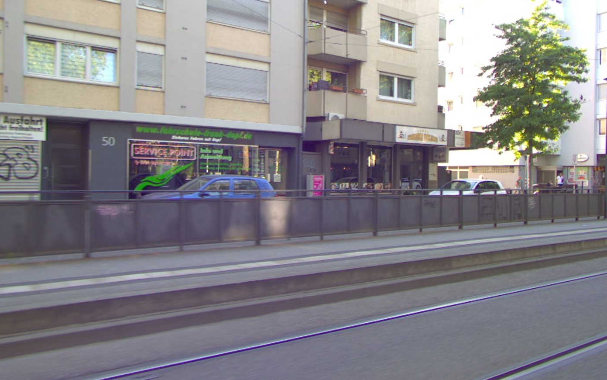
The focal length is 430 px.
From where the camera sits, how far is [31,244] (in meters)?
5.61

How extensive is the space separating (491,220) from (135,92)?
12.0 meters

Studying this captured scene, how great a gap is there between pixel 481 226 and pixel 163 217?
7.75m

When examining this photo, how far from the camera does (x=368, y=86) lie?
69.4 feet

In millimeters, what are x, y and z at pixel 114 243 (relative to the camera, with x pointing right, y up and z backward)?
(-2830, -774, -6238)

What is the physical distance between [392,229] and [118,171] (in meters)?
9.82

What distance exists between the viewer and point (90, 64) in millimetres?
14153

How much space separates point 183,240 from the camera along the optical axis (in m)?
6.87

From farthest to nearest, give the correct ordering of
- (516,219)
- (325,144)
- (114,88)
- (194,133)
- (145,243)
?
(325,144)
(194,133)
(114,88)
(516,219)
(145,243)

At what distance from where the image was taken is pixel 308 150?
1940cm

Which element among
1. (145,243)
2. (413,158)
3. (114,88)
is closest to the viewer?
(145,243)

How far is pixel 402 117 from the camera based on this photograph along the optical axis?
22637 millimetres

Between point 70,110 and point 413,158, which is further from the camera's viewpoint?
point 413,158

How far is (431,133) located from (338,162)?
7.33 m

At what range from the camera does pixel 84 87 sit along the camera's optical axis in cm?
1377

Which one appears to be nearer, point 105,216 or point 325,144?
point 105,216

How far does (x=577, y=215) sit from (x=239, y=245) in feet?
42.2

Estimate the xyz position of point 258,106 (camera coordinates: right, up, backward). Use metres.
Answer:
(-1.90, 3.36, -17.76)

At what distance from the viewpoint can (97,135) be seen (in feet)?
46.5

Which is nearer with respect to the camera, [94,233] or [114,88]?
[94,233]

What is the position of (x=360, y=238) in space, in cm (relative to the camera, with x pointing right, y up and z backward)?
(108, -89, -842)

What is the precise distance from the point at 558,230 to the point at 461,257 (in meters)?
4.54

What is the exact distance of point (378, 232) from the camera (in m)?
9.43
